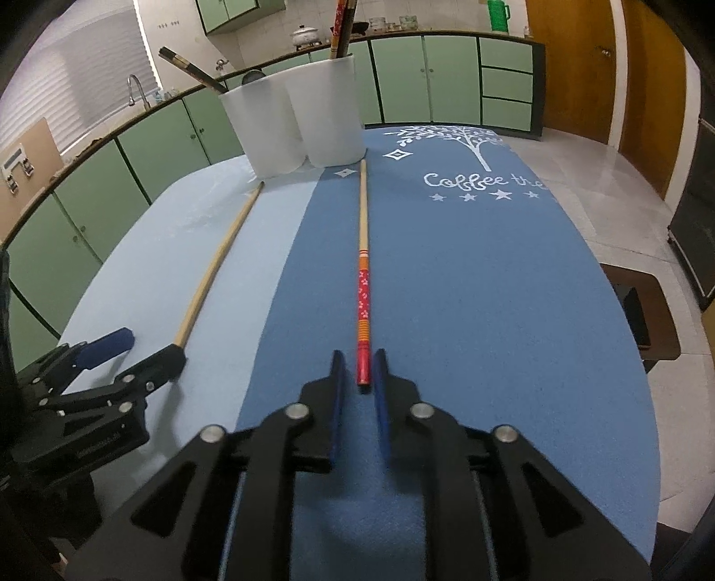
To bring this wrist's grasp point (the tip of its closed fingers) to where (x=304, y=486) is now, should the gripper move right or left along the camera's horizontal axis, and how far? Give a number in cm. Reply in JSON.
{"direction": "left", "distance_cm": 2.4}

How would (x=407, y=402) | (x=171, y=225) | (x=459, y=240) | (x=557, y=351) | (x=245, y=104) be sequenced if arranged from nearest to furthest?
(x=407, y=402) → (x=557, y=351) → (x=459, y=240) → (x=245, y=104) → (x=171, y=225)

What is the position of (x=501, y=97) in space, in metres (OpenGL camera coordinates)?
(0.974, 1.328, -1.319)

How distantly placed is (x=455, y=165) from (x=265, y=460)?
280 mm

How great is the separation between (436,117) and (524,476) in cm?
211.7

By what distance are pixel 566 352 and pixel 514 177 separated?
0.183m

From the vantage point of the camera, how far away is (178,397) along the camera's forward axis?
0.131 metres

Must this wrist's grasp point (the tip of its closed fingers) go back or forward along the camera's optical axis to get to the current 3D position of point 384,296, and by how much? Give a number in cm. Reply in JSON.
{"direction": "forward", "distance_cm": 2.5}

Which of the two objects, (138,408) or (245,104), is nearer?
(138,408)

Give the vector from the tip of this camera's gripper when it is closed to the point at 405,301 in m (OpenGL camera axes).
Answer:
(0.025, 0.031, -0.020)

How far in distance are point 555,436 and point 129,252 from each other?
18.17 inches

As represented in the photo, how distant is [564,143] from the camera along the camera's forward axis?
1430mm

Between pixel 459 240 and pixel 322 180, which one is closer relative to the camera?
pixel 459 240

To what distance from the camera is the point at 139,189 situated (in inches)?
40.62

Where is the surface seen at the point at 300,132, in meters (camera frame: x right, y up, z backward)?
(-0.064, 0.176, -0.261)

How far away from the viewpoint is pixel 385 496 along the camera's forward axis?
88mm

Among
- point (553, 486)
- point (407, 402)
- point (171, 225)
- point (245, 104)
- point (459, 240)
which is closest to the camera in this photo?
point (553, 486)

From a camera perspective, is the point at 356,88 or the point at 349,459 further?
the point at 356,88

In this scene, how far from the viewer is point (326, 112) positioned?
0.232m

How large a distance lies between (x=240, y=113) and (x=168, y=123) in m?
1.473

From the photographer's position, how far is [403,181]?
0.234 meters

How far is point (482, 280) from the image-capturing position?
0.488 feet

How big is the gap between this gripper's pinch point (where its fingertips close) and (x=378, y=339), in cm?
1.7

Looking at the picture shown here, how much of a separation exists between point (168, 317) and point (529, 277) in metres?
0.256

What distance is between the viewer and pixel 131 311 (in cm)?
19.5

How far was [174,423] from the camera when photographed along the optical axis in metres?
0.120

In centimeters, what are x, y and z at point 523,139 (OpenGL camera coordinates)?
(118.0, 109.5, -147.7)
